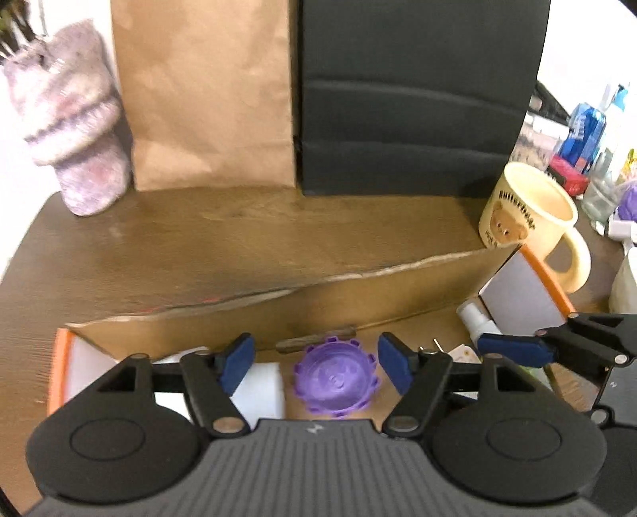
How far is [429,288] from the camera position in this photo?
19.5cm

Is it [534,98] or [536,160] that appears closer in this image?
[534,98]

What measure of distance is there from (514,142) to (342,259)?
0.832 feet

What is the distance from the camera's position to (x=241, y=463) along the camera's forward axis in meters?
0.05

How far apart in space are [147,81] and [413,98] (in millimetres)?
280

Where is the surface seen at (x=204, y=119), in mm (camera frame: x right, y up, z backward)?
(-118, 153, -270)

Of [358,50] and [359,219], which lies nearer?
[358,50]

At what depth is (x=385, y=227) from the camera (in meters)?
0.29

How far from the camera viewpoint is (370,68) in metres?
0.22

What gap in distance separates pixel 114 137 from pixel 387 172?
32.8 centimetres

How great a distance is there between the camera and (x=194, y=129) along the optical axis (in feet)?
0.91

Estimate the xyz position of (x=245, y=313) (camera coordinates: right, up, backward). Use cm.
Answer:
(-4.0, -2.7, -16.3)

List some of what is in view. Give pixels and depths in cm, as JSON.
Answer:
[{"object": "open cardboard box", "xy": [358, 302], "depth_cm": 18.8}, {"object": "purple notched cap", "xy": [335, 382], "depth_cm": 17.4}, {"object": "white roll", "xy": [259, 392], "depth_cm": 14.6}, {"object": "vase", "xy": [80, 131], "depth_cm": 21.6}]

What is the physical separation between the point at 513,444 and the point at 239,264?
0.24m

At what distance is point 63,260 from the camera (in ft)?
0.82

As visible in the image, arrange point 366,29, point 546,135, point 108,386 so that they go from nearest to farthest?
point 108,386, point 366,29, point 546,135

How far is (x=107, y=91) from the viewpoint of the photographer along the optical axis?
22.9 cm

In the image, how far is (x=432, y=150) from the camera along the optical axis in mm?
284
